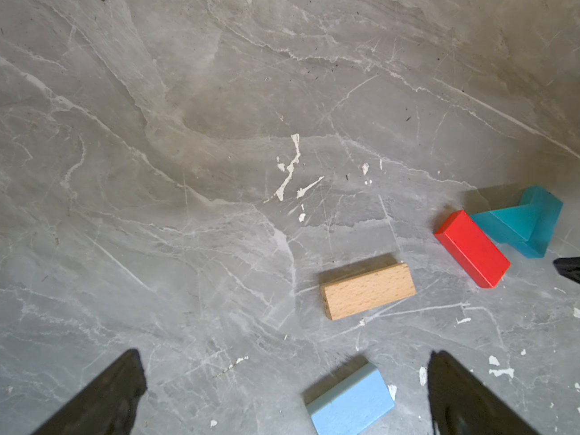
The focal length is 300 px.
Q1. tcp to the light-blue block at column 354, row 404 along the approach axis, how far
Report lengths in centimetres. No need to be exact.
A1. 7

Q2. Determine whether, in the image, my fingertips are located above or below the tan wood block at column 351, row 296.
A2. below

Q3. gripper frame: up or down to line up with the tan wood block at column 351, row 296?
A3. down

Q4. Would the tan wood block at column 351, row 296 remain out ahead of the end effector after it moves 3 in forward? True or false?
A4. true

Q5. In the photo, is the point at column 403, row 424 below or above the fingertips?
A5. below

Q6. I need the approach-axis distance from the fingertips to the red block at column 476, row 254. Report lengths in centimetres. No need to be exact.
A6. 15

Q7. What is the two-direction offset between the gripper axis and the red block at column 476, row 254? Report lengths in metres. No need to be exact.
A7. 0.17 right / 0.07 down

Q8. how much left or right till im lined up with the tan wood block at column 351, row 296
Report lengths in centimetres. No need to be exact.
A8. 6 right

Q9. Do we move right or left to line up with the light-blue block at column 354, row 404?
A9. right

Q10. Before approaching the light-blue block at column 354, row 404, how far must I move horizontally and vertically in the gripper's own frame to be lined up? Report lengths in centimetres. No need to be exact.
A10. 5 right / 13 down

